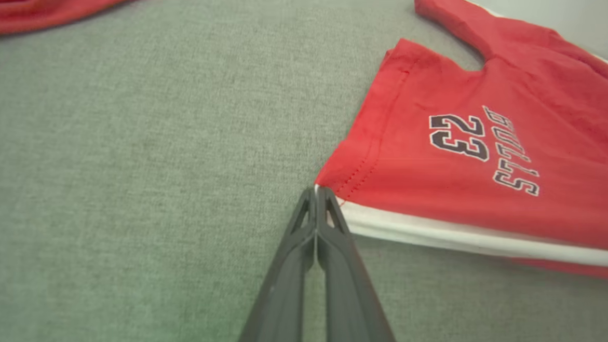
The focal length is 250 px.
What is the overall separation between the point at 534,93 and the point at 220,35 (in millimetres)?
257

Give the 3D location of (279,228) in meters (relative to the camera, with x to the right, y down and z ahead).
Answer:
(-0.012, 0.027, 0.118)

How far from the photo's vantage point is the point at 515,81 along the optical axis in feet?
0.68

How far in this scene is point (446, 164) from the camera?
13.6 cm

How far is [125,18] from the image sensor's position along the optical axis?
177mm

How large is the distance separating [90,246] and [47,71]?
0.367 ft

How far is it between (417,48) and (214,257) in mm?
192

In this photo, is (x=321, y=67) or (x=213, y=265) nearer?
(x=213, y=265)

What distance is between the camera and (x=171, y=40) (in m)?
0.17

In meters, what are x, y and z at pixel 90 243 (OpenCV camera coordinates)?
(-0.089, 0.030, 0.103)

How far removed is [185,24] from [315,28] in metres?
0.10

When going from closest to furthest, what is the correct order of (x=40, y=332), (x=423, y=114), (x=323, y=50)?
(x=40, y=332), (x=423, y=114), (x=323, y=50)

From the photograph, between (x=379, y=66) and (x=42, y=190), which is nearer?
(x=42, y=190)

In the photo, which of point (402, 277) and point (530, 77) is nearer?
point (402, 277)

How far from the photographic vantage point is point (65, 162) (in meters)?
0.12

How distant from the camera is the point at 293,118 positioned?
0.496 feet

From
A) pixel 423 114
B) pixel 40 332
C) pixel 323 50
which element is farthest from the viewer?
pixel 323 50

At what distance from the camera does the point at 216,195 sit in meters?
0.12

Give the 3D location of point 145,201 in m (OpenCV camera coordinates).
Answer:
(-0.072, 0.014, 0.115)

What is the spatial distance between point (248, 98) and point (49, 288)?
0.13 meters

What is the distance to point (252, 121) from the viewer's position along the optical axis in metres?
0.15

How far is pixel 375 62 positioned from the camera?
193 mm

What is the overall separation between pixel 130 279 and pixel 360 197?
0.351ft
